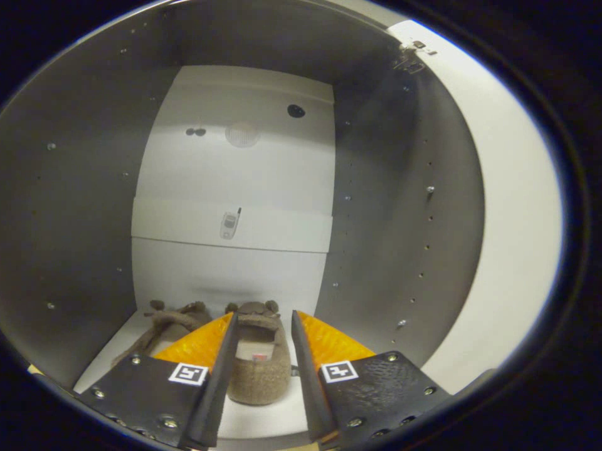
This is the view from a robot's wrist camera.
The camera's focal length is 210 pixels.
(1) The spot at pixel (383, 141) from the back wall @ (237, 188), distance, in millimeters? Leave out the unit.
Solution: 233
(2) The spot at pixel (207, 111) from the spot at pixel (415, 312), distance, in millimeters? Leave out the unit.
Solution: 449
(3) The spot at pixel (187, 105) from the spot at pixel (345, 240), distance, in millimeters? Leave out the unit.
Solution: 392
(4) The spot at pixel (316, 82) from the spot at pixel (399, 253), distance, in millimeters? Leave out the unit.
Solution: 451
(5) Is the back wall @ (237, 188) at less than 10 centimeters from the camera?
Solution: no
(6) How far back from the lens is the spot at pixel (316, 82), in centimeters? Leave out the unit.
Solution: 36.9
